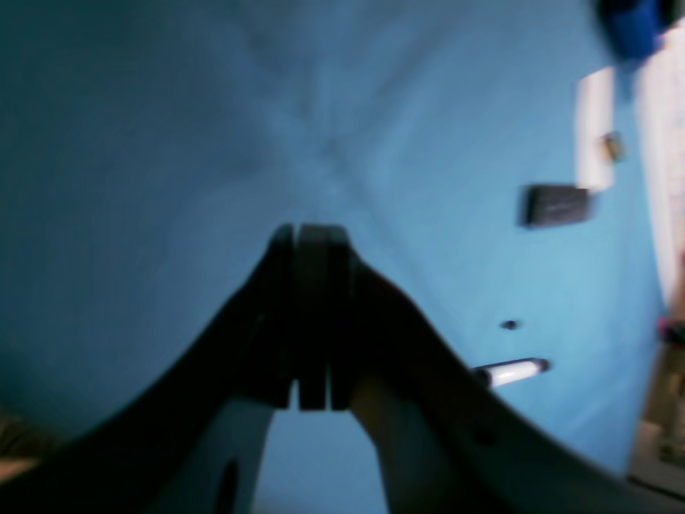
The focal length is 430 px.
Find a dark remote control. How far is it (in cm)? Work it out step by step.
Pixel: (559, 204)
Edges: (558, 185), (558, 225)
Size in pixels = 225 - 185 = 40 px
True size ~ 4.1 cm
Depth = focal length * true size / size in pixels = 430 * 4.1 / 40 = 44.1 cm
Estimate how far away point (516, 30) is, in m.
0.329
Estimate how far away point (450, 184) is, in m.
0.296
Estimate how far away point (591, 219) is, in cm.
52.9
